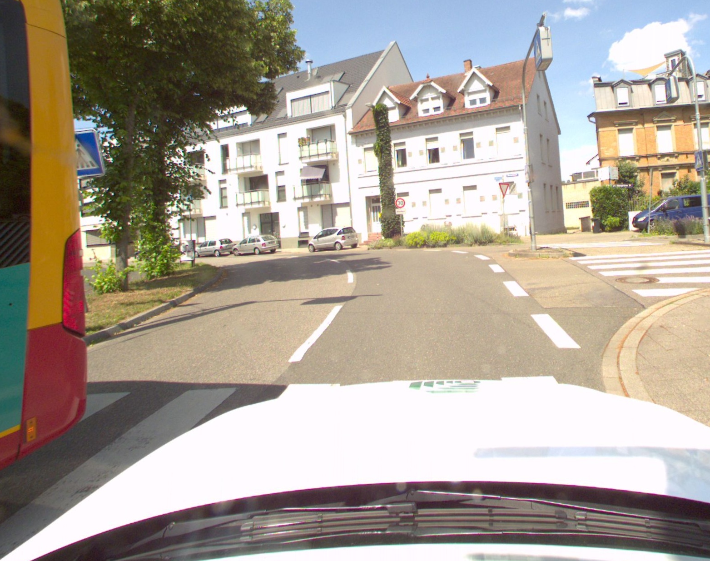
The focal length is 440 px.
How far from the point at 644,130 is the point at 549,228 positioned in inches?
364

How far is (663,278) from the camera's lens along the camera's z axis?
7.49 meters

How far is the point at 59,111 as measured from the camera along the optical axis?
2810 millimetres

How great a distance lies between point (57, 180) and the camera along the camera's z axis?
283 centimetres

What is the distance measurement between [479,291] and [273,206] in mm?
32254

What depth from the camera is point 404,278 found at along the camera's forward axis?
409 inches

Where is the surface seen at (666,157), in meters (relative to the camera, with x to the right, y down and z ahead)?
(20.77, -7.84, 25.46)

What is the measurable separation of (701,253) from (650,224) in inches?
347

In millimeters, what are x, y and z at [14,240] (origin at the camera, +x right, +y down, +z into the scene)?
(-1724, -234, 2666)

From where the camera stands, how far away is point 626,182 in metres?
24.9

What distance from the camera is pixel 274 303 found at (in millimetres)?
8776

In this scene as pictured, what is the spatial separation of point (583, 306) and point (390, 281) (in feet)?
15.7

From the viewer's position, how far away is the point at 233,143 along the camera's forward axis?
40.1 metres

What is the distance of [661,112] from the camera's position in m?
25.2

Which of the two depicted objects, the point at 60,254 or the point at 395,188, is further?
the point at 395,188

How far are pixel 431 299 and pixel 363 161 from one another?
26.8m

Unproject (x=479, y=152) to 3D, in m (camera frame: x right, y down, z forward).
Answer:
(8.27, -8.33, 27.58)

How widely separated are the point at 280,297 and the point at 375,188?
79.4ft

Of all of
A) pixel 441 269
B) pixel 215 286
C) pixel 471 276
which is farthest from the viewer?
pixel 215 286

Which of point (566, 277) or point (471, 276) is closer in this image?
point (566, 277)

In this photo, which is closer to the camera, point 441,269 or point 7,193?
point 7,193

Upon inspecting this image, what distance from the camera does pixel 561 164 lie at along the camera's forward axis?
34736 mm

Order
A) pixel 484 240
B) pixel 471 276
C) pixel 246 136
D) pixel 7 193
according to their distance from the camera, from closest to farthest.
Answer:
pixel 7 193 → pixel 471 276 → pixel 484 240 → pixel 246 136
